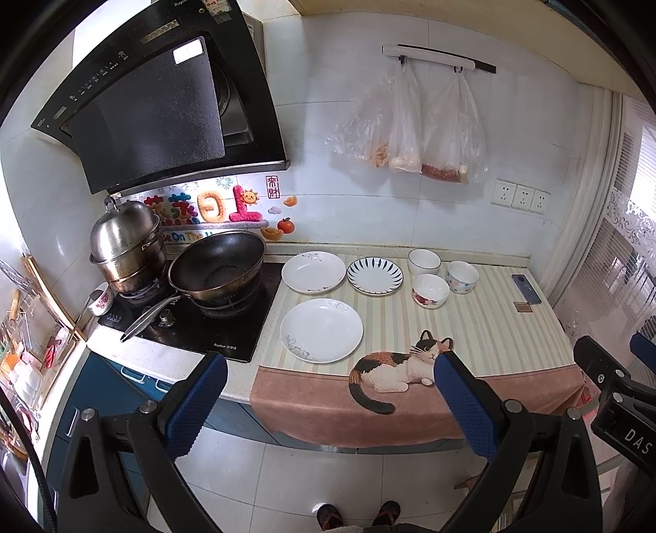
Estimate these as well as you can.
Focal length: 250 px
Operator: If I'm looking through this camera, how far away is the wok at pixel (217, 267)? No need to be exact.
Robot: roughly 30 inches
Operator: Find the real distance, not the image one, between the white plate at pixel (321, 330) and the phone at pixel (526, 288). No need to be exact.
Robot: roughly 31 inches
Operator: Compute the depth of the blue-rayed plate at pixel (374, 276) in camera coordinates. No need to be exact.
Robot: roughly 32 inches
Operator: So how far away from us is the spot at (376, 219) in this picture? No need to be exact.
Robot: roughly 32 inches
Operator: Nearer to camera: the lidded steel pot at pixel (124, 245), or the phone at pixel (526, 288)?
Robot: the lidded steel pot
Operator: Work out how far the red-flowered bowl at pixel (431, 290) is from the camera's viewpoint. No need to be exact.
Robot: roughly 28 inches
Operator: Is it the case that the plain bowl at pixel (424, 261) is closer to the camera than the white plate at pixel (321, 330)?
Robot: no
Operator: ok so the patterned bowl at pixel (462, 276) and the spot at (328, 73), which one is further away from the camera in this shot
Robot: the patterned bowl at pixel (462, 276)
